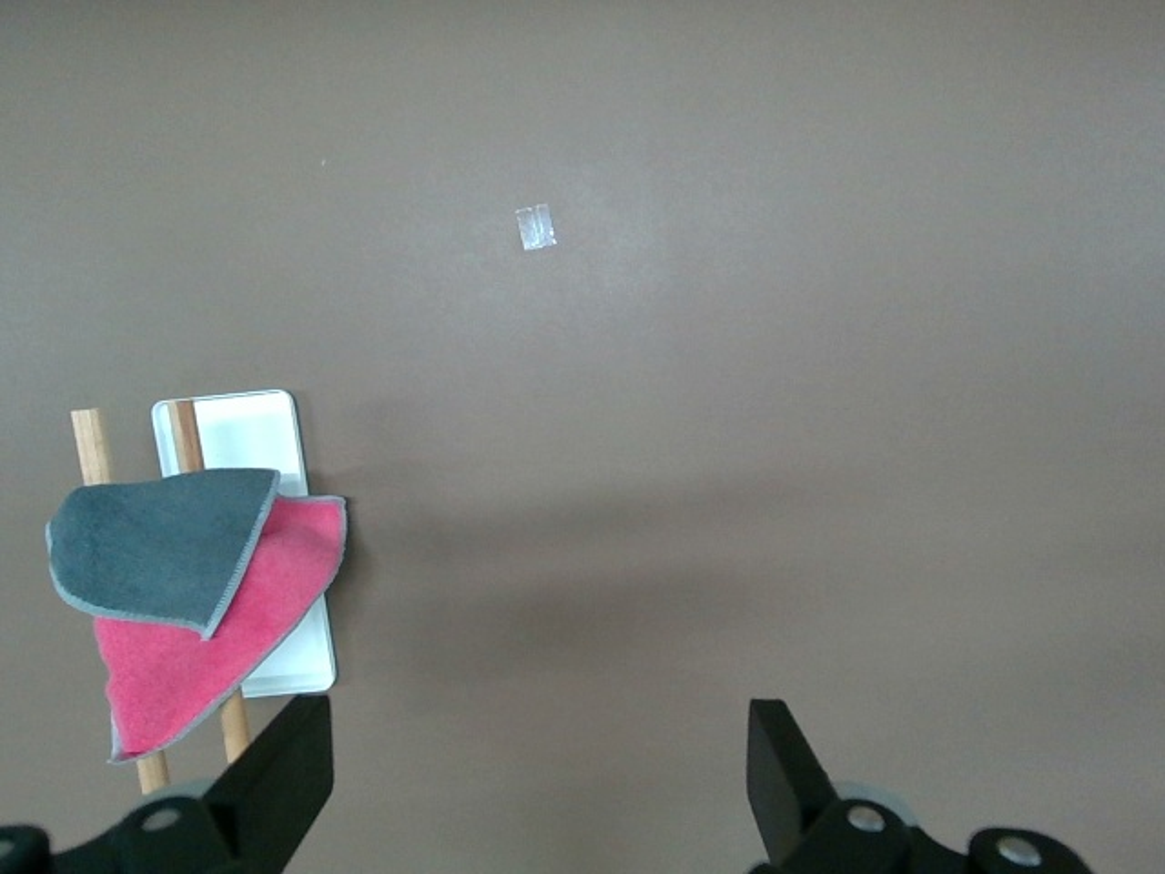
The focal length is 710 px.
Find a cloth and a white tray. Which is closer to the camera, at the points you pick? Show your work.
Cloth: pixel (155, 550), depth ~ 41.8 cm
White tray: pixel (248, 428), depth ~ 53.3 cm
Depths: 41.8 < 53.3
Answer: cloth
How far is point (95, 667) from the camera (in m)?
0.563
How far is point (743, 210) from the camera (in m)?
0.517
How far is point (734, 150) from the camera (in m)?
0.512
